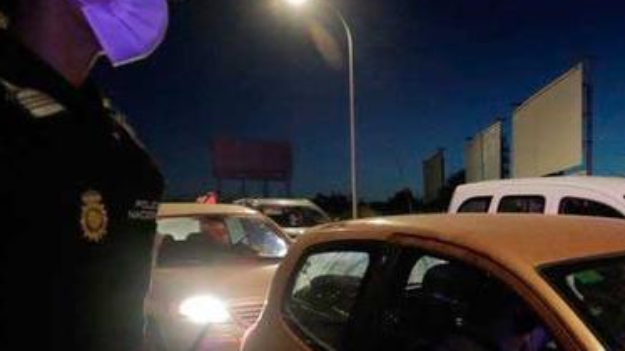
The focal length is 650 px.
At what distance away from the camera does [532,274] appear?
5.90 ft

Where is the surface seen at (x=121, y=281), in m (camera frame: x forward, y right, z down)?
(1.55, -0.40, 0.24)

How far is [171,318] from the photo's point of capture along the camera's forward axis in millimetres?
5593

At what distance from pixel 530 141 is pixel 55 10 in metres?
15.8

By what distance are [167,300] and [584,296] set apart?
4458mm

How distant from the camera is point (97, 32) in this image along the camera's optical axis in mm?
1609

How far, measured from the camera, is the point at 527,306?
191cm

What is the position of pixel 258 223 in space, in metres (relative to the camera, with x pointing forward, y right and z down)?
(7.94, -0.58, 0.58)

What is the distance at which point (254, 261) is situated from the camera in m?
6.82

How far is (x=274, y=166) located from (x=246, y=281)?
66122 mm

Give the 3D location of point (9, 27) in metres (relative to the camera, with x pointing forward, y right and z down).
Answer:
(1.54, -0.57, -0.28)

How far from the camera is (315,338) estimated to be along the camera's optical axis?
2796mm

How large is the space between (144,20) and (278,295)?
183 cm

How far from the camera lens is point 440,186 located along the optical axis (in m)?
28.5

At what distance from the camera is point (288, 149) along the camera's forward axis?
74094mm

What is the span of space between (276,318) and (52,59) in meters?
1.89

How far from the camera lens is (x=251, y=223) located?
8.29 metres
